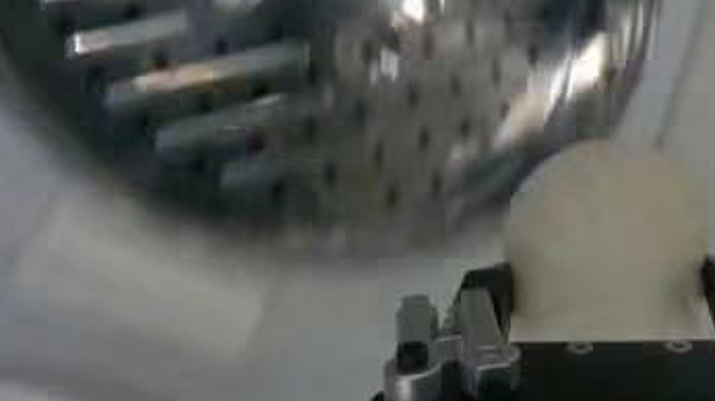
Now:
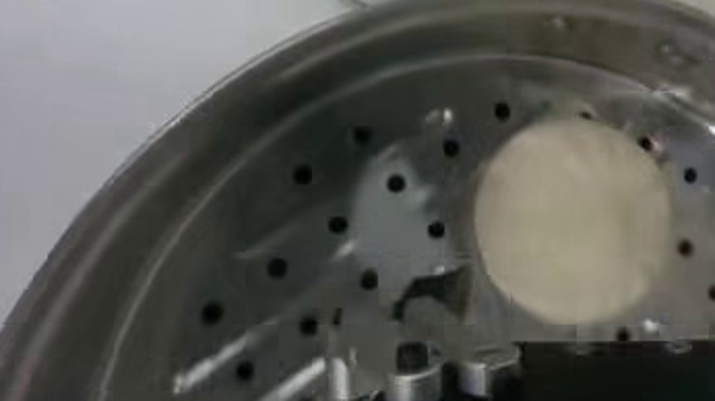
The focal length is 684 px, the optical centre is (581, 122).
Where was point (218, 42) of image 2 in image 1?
out of view
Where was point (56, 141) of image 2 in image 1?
out of view
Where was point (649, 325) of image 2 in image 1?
out of view
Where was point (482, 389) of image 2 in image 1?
on the gripper
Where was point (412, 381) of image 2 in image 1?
on the gripper
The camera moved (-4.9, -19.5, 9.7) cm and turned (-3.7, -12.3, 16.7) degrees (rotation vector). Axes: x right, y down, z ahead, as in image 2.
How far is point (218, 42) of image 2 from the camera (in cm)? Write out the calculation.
In image 1: out of view, so can't triangulate
Depth by eye ≈ 38.4 cm
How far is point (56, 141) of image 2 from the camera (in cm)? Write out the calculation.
In image 1: out of view, so can't triangulate
Depth by eye ≈ 35.4 cm
